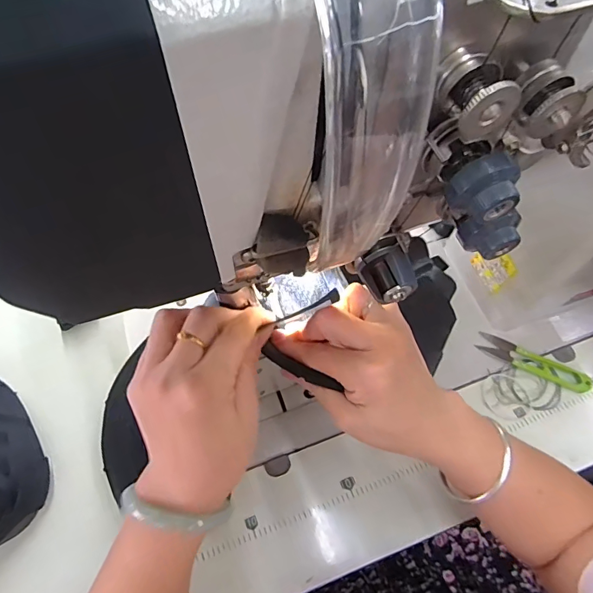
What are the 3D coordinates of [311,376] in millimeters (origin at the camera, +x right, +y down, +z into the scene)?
(10, 51, 275)

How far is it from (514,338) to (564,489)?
0.717ft

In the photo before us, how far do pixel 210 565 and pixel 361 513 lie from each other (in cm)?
14.6

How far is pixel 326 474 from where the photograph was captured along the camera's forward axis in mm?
431

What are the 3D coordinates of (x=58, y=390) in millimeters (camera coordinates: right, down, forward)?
(-265, 104, 474)

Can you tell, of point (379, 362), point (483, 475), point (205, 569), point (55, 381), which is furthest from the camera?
point (55, 381)

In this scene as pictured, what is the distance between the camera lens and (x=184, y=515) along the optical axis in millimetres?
248

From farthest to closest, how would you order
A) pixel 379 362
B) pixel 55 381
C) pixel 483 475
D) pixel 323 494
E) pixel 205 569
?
1. pixel 55 381
2. pixel 323 494
3. pixel 205 569
4. pixel 483 475
5. pixel 379 362

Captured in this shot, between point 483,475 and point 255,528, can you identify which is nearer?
point 483,475

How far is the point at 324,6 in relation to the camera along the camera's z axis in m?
0.096

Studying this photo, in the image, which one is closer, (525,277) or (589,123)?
(589,123)

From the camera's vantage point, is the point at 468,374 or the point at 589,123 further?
the point at 468,374

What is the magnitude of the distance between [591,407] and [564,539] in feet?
0.653

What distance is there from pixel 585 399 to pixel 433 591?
0.284 meters

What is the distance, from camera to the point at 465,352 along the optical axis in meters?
0.497

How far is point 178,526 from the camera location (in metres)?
0.249

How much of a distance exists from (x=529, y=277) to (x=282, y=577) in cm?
36.3

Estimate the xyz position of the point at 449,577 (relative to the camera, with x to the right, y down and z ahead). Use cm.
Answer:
(17.4, 32.2, 50.3)

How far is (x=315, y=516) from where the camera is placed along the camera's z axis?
0.412 metres

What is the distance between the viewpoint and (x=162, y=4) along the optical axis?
86 mm

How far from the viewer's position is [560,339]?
0.510 meters

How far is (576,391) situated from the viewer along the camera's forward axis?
0.470m

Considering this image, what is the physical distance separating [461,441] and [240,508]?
23.5 centimetres
